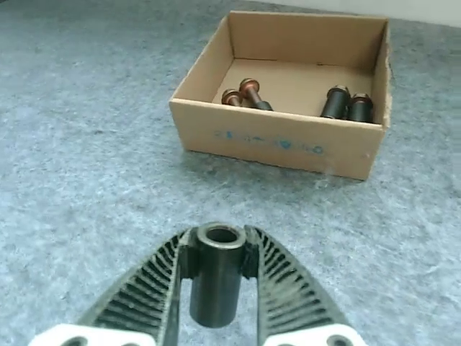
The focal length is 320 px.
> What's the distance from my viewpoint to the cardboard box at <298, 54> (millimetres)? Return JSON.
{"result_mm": 338}
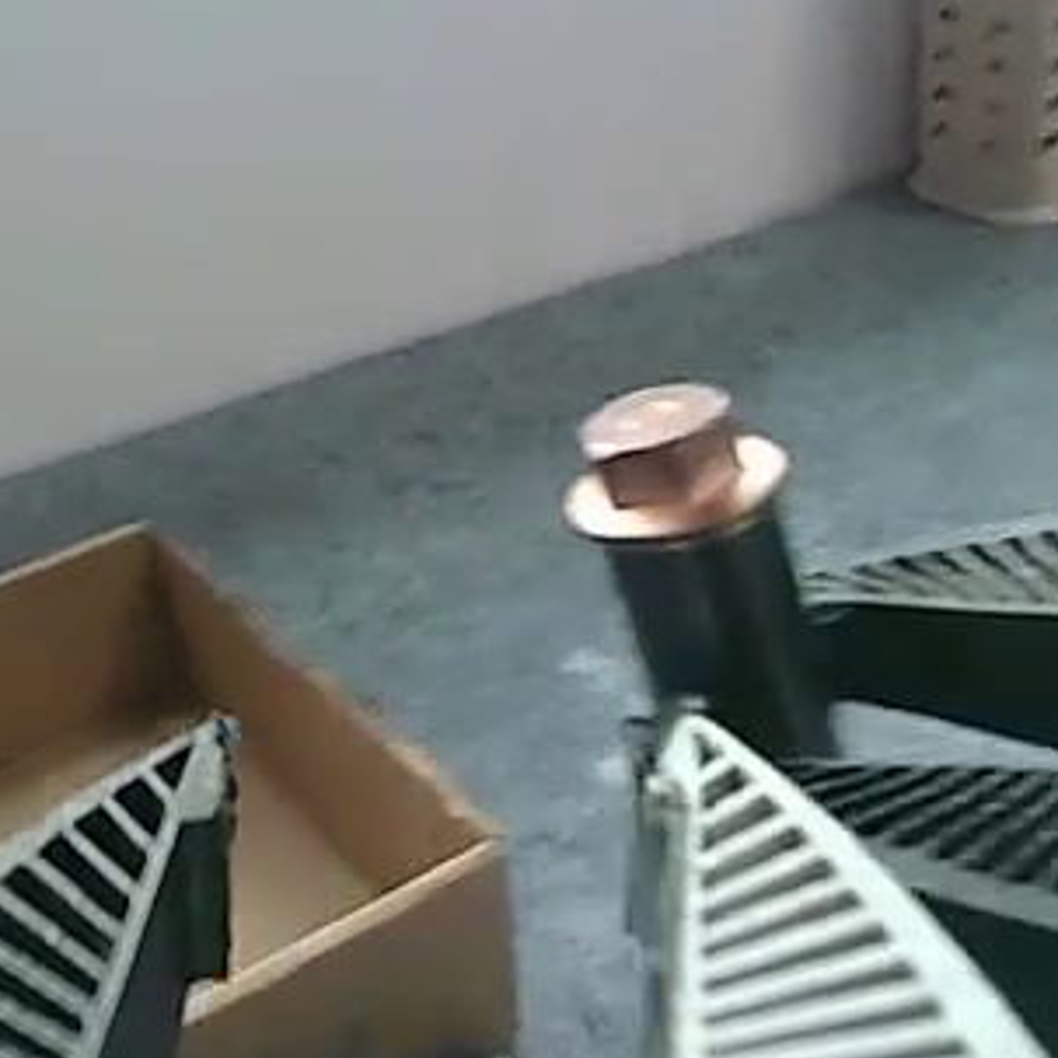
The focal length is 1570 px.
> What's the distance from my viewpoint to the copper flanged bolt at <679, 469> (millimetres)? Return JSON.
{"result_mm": 149}
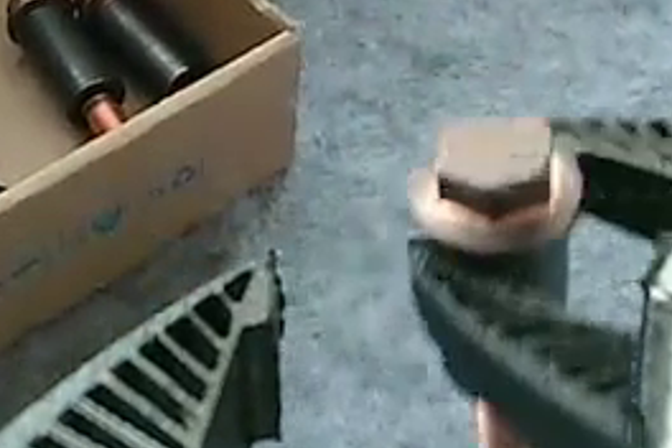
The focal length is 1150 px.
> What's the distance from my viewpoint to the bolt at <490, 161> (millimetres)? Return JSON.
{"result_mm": 143}
